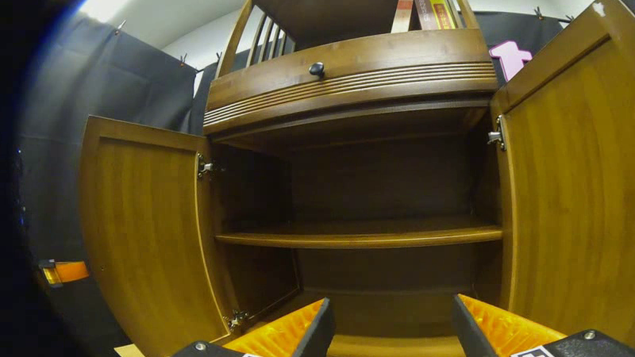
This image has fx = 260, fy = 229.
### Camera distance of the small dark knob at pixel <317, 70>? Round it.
I'd estimate 40 cm.

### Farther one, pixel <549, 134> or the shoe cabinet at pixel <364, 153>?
The shoe cabinet at pixel <364, 153> is further.

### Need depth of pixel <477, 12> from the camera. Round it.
Looks like 79 cm.

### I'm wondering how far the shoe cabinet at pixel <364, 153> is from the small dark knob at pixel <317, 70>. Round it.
My estimate is 42 cm.

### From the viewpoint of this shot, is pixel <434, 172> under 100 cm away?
Yes.

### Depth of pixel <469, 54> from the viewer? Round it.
Roughly 31 cm from the viewpoint.

